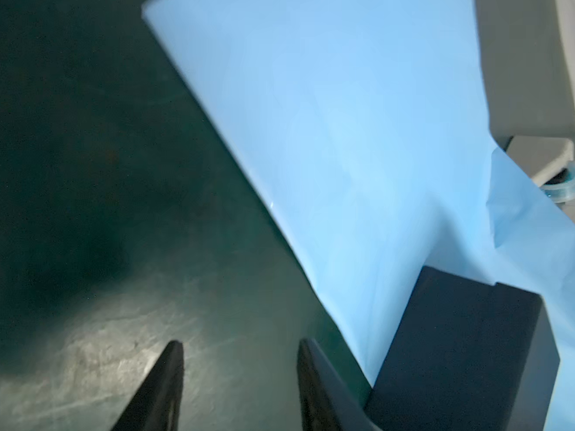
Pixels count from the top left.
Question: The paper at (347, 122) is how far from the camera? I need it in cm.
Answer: Looks like 16.3 centimeters.

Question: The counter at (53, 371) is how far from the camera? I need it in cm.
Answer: Looks like 9.2 centimeters.

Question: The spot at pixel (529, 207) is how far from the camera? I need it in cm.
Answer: Looks like 30.4 centimeters.

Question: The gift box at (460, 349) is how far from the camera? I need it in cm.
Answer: Looks like 21.3 centimeters.

